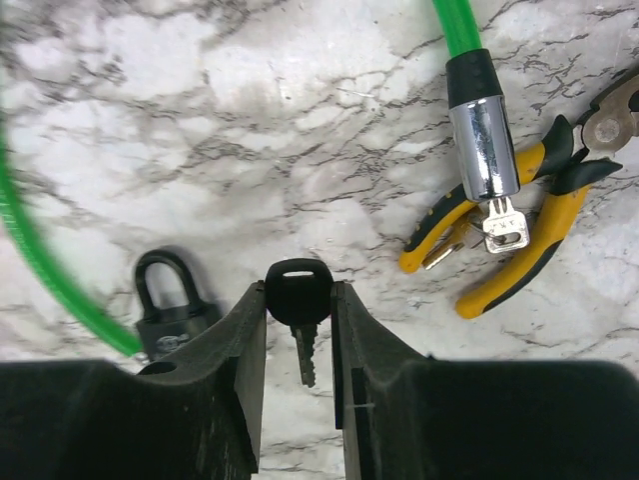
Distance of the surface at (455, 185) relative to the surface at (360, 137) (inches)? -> approximately 2.0 inches
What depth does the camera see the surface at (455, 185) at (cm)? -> approximately 19.0 centimetres
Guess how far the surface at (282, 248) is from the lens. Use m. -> approximately 0.222 metres
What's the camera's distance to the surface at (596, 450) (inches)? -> approximately 1.2 inches
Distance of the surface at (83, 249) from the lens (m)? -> approximately 0.256 metres
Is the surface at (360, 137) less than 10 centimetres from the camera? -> no
